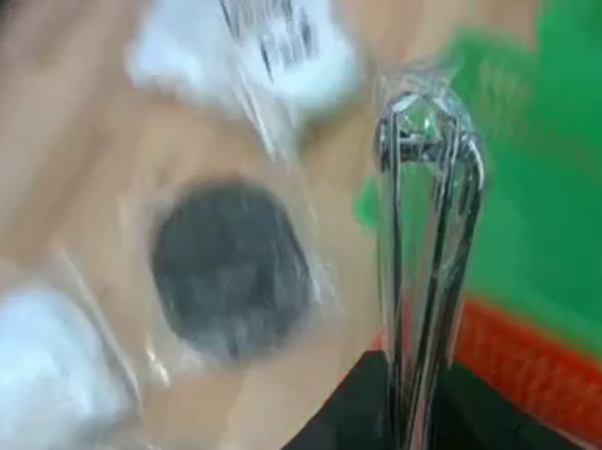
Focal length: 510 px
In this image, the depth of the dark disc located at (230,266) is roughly 252 mm.
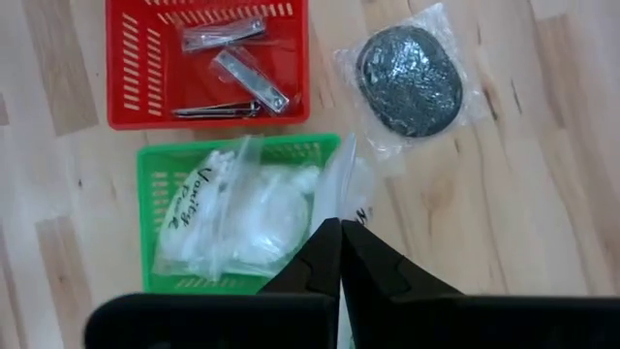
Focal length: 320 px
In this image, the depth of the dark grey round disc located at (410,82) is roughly 257 mm.
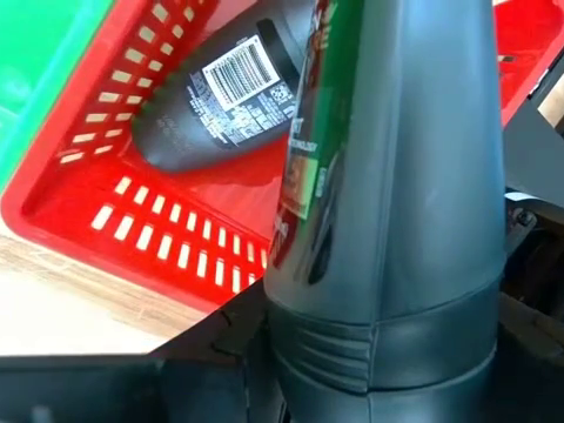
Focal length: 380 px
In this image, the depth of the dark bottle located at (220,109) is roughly 128 mm.
